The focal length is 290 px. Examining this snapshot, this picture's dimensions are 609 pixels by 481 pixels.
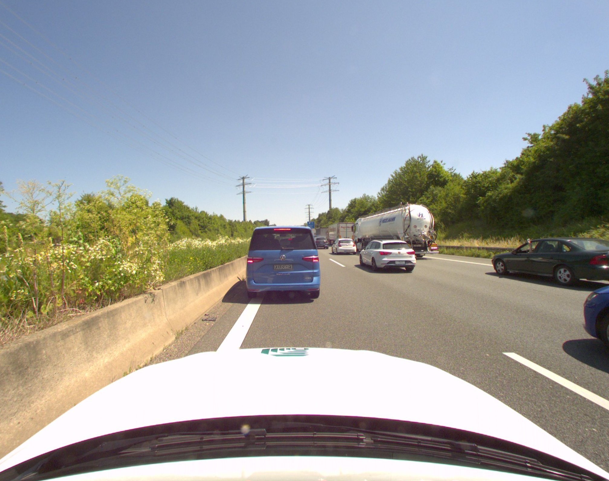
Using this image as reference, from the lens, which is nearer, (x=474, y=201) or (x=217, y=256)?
(x=217, y=256)

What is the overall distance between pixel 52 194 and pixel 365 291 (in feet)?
24.4

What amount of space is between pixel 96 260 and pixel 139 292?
909 millimetres

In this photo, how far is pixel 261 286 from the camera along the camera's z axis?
6.94 meters

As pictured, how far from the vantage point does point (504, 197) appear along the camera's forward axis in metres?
27.8

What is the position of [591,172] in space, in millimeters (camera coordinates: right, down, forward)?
(20017, -4759, 22315)

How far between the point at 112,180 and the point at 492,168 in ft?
134

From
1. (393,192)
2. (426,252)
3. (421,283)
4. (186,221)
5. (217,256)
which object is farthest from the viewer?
(186,221)

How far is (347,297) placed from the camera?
7.68 metres

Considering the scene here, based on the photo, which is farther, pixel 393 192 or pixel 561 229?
pixel 393 192

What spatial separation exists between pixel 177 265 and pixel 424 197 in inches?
1834

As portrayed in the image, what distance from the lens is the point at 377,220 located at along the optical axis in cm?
2607

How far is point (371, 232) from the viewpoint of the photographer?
28.2 m

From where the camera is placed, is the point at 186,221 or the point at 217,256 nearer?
the point at 217,256

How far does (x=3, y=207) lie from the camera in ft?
118

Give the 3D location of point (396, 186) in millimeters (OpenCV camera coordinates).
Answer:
(17133, -9996, 56880)

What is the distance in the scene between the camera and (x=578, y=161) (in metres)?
21.6

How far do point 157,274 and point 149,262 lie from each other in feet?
2.76

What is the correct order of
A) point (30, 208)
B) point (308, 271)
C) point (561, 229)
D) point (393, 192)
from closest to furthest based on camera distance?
point (30, 208), point (308, 271), point (561, 229), point (393, 192)

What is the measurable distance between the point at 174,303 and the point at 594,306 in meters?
5.91

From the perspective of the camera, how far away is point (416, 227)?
2012 centimetres

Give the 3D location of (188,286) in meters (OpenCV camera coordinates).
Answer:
(-2.28, 0.89, 5.52)

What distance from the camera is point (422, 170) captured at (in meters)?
52.0
